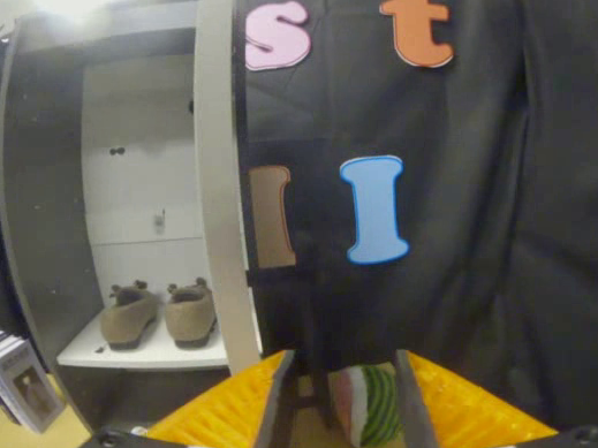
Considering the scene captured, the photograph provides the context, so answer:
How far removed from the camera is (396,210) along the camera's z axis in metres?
0.866

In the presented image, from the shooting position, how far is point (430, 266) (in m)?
0.878

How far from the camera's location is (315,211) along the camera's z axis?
2.912 ft

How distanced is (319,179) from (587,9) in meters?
0.771

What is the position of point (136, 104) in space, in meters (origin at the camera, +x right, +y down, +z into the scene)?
(-0.347, -0.276, 0.700)

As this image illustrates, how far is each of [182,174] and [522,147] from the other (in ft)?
2.532

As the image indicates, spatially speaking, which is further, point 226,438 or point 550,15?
point 550,15

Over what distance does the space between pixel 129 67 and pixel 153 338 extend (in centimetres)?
60.8

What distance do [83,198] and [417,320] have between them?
0.859m

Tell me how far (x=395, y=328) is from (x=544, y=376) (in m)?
0.420

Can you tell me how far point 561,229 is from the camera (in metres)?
0.663

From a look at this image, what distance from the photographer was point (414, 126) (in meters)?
0.820

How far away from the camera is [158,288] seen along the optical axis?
0.759 metres

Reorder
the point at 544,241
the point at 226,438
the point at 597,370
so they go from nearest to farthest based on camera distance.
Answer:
the point at 226,438 → the point at 597,370 → the point at 544,241

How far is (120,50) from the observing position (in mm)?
480

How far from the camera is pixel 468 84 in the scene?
0.762m

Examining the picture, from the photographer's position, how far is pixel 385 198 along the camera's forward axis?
861mm

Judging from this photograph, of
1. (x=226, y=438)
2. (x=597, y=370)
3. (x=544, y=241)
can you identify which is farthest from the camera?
(x=544, y=241)

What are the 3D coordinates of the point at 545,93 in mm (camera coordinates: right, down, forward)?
(547, -339, 672)

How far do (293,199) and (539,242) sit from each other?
58.9 cm

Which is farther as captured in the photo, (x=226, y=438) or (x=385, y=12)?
(x=385, y=12)

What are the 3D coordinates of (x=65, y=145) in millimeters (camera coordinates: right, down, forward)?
(-456, -161, 611)

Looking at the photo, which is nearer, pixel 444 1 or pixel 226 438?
pixel 226 438
